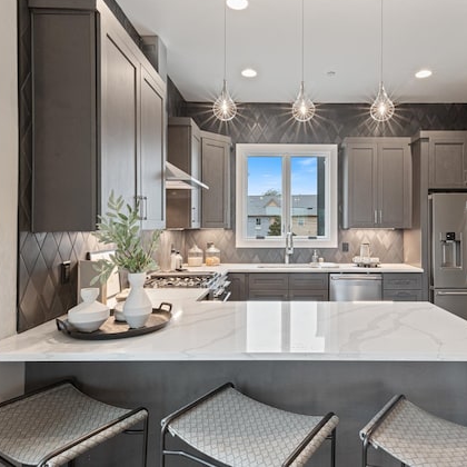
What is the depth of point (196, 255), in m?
4.375
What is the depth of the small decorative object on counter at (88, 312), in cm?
142.7
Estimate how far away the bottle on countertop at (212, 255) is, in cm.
453.5
